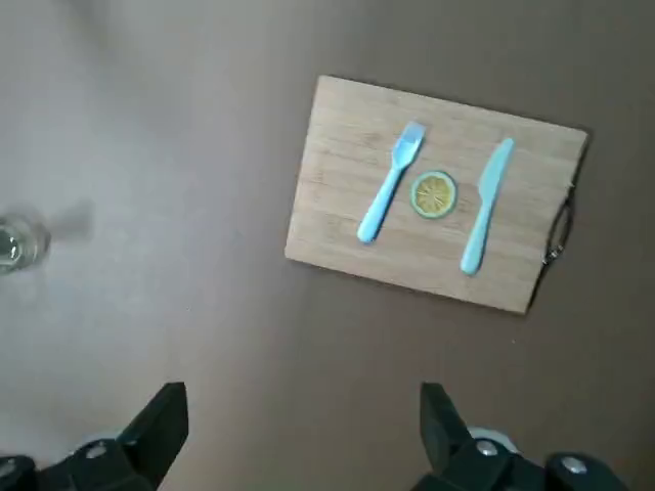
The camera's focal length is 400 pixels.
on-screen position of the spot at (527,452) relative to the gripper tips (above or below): Below
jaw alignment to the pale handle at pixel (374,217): Right by 0.066 meters and up by 0.051 meters
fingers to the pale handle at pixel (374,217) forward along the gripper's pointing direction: 0.375 meters
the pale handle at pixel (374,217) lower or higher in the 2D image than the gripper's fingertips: Higher
